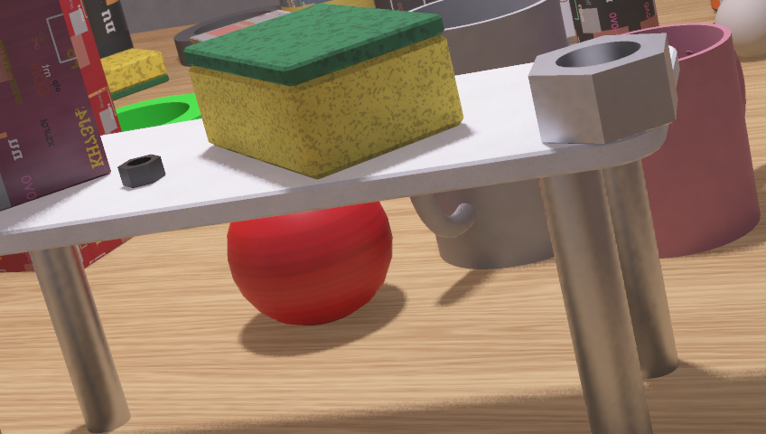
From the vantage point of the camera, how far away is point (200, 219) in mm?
445

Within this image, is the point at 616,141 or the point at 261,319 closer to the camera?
the point at 616,141

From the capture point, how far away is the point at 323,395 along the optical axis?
1.895 ft

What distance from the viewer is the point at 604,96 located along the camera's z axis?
399mm

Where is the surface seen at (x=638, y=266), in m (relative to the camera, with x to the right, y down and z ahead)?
(0.090, 0.017, 0.512)

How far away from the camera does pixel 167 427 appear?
0.584 metres

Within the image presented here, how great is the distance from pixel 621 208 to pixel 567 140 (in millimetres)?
100

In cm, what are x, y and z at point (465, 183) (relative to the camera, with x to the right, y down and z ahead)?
(2.4, -1.0, 42.0)

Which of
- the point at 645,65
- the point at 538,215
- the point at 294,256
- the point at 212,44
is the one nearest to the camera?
the point at 645,65

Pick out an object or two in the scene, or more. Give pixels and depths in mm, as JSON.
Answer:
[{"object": "sponge", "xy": [326, 86], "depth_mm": 431}]

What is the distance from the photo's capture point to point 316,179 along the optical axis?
437 millimetres

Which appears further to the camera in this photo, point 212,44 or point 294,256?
point 294,256

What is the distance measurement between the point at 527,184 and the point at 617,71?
0.252 m

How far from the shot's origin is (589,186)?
0.415m

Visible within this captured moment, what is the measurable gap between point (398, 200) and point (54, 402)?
0.783 feet

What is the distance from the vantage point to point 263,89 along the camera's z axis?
0.444 m

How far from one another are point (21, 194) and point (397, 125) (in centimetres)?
13.7

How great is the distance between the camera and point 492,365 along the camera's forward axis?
567 millimetres
